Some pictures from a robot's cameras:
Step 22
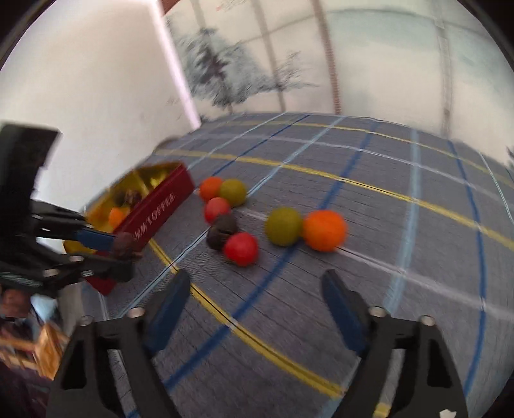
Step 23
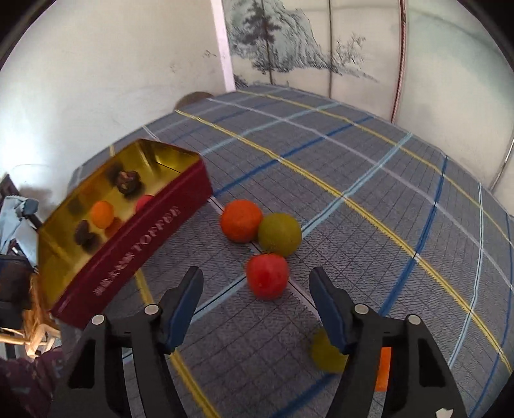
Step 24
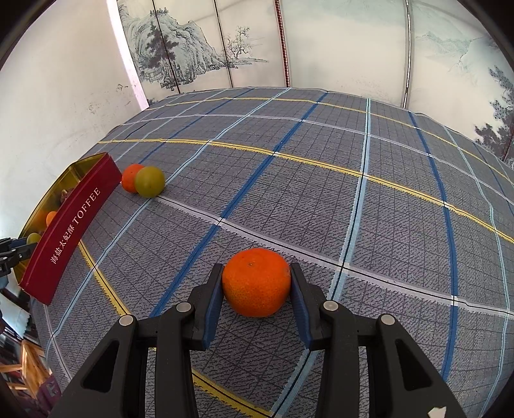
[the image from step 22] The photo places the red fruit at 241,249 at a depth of 17.0 cm.
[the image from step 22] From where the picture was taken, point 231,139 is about 48.1 cm away.
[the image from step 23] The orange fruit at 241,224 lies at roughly 16.2 cm from the camera.
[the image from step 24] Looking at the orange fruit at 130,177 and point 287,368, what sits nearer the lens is point 287,368.
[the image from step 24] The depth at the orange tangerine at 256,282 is 9.3 cm.
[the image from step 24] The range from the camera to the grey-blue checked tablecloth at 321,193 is 17.3 cm.
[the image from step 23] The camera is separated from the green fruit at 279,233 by 15.0 cm.
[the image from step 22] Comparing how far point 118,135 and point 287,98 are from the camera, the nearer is point 287,98.
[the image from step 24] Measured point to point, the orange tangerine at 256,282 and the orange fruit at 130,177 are 20.3 cm apart.
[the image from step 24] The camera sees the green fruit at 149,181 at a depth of 18.8 cm.
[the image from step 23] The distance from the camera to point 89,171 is 33.9 cm.
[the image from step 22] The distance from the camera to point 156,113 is 148.8 cm.
